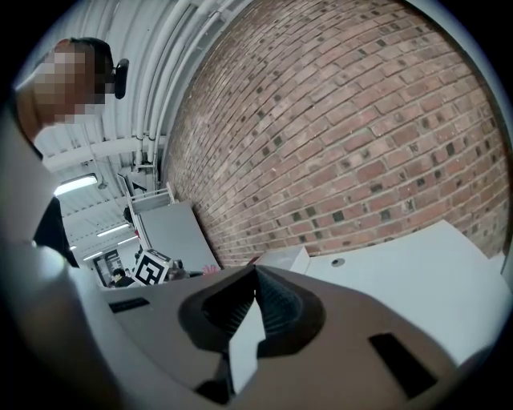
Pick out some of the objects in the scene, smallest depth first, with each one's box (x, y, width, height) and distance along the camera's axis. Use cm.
white box: [255, 246, 55, 28], 45.7 cm
grey panel: [140, 202, 78, 69], 95.5 cm

